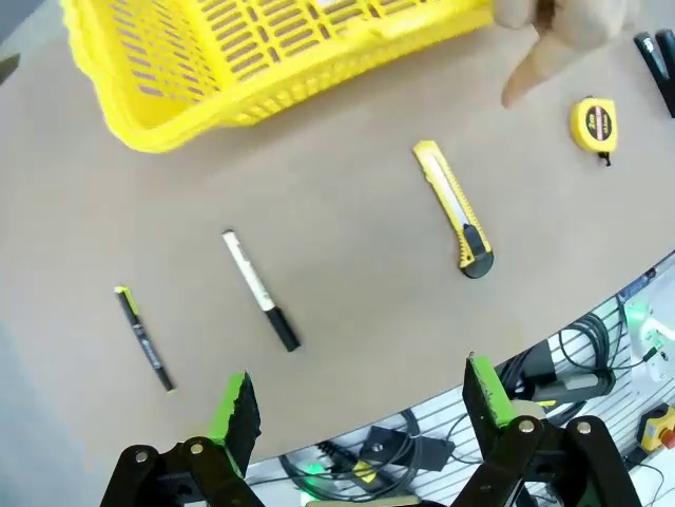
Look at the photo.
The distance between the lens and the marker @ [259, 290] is 0.370 meters.
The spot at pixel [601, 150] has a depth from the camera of 0.330 meters.
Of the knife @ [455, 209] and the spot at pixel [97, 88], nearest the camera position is the spot at pixel [97, 88].
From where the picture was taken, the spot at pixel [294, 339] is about 0.377 meters away.
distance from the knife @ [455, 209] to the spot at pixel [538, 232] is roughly 0.101 meters
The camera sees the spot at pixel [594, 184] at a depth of 0.357 meters.
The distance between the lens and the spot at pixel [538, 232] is 0.366 meters.
